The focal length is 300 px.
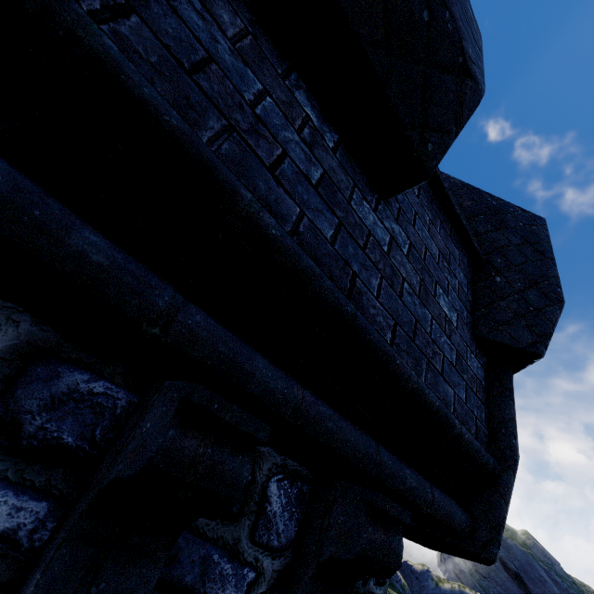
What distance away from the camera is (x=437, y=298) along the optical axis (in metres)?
1.96

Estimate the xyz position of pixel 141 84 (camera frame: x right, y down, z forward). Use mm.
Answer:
(-377, -515, 721)

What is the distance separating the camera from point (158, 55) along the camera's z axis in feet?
2.76

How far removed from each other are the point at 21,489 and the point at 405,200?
2150 mm

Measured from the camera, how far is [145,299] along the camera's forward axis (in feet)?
2.45

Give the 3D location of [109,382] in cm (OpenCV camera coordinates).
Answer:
(-64, 29, 102)

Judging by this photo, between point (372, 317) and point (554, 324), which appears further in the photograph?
point (554, 324)

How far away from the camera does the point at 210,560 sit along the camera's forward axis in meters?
1.13

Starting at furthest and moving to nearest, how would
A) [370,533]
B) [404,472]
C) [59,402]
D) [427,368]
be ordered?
[427,368] → [404,472] → [370,533] → [59,402]

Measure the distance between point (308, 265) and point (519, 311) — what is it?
2289 millimetres

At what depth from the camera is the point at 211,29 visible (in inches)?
39.7

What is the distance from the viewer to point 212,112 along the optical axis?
938mm

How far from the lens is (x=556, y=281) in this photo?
8.64 ft

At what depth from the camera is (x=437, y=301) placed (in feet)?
6.40

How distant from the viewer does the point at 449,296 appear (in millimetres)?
2129

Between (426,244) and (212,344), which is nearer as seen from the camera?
(212,344)

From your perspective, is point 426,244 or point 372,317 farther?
point 426,244

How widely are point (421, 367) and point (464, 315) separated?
0.94 m

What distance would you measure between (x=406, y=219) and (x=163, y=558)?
1935mm

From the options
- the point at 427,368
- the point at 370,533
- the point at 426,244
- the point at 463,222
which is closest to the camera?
the point at 370,533

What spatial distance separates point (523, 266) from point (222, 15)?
2.97 m

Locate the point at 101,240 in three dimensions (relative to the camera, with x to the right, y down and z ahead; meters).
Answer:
(-0.47, -0.14, 0.72)

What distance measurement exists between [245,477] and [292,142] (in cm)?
122
